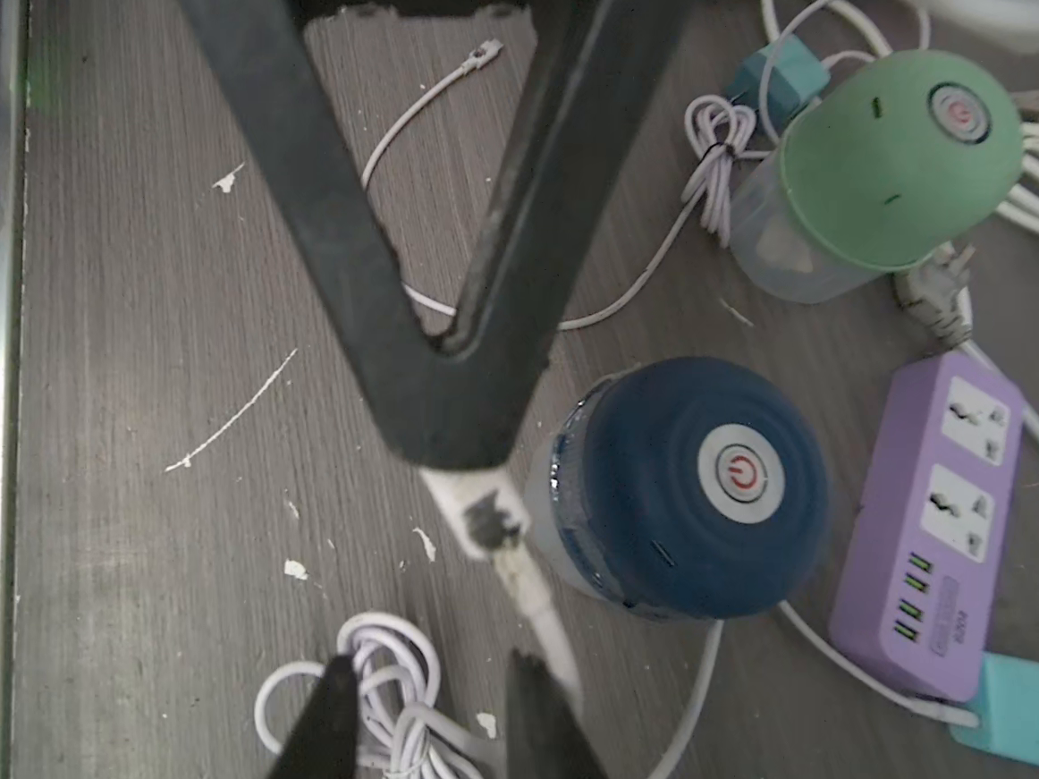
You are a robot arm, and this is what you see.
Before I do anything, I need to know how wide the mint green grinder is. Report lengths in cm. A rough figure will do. about 8 cm
